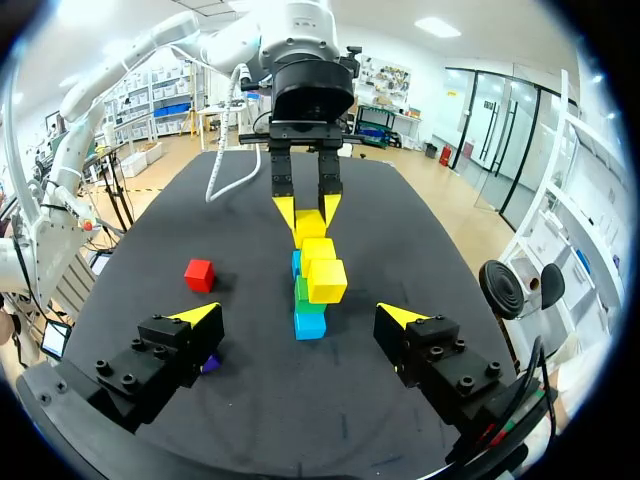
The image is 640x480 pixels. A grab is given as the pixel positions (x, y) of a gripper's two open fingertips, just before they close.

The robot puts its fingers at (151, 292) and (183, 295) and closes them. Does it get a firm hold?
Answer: No

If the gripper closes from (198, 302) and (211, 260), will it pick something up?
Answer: Yes

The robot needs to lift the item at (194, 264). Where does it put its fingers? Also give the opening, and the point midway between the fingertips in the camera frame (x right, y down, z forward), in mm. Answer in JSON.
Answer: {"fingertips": [[185, 264], [226, 293]], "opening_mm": 83, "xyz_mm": [-137, 61, 256]}

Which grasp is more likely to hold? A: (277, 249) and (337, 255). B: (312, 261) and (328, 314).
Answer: A

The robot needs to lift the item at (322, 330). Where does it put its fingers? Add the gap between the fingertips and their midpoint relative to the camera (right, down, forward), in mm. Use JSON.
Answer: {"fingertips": [[284, 289], [346, 266]], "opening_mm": 74, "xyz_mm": [11, 47, 216]}

